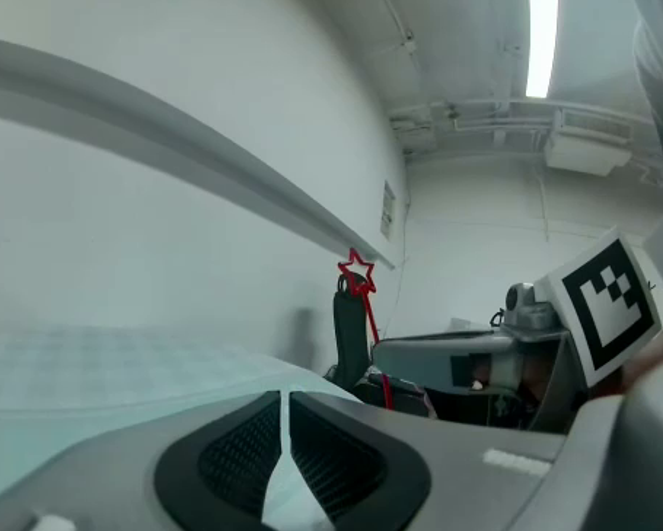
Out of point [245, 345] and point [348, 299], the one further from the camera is point [348, 299].
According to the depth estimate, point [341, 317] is 1102 mm from the camera.
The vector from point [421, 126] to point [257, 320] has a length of 2716 mm.
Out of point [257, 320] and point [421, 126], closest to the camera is point [257, 320].
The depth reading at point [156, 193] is 593 mm.
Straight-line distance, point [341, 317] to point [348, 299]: 158 mm.
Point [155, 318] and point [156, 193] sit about 455 mm from each other.
